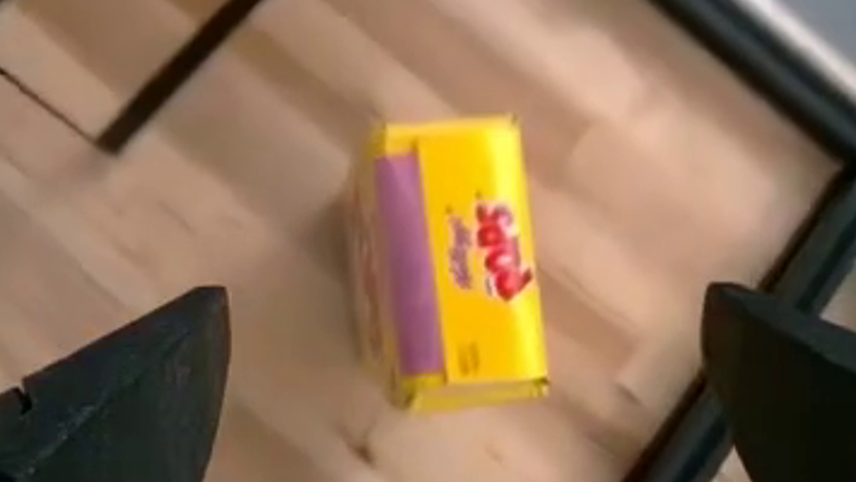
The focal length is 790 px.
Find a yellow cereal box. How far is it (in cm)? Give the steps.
Position in the image: (447, 287)
Edges: (431, 124), (457, 405)
Size in pixels = √((457 - 431)² + (405 - 124)²) = 282 px
True size ≈ 7.1 cm
Depth = focal length · true size / size in pixels = 790 · 7.1 / 282 = 19.9 cm
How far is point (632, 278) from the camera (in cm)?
33.3
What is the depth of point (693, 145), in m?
0.346
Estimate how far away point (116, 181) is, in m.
0.311
